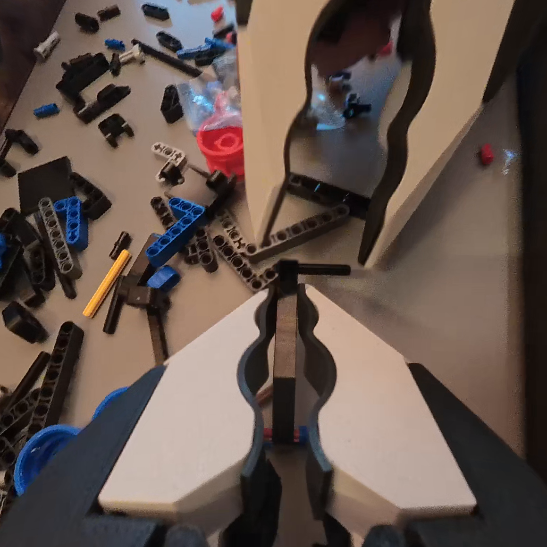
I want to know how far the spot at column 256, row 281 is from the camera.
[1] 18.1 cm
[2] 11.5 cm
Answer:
[1]
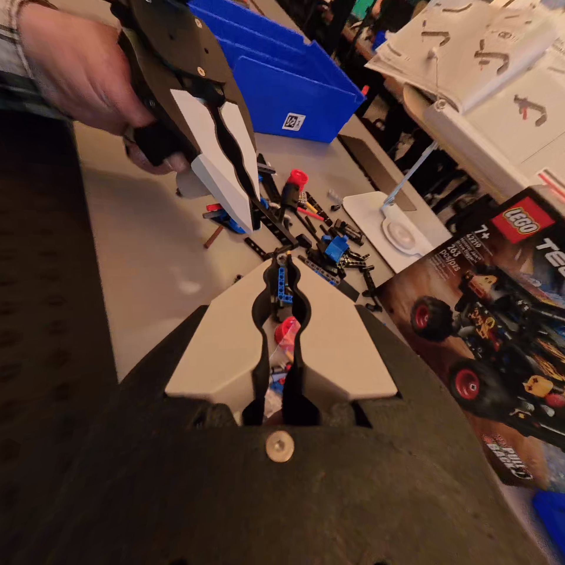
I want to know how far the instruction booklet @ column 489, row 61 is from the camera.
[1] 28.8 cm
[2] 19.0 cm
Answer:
[1]
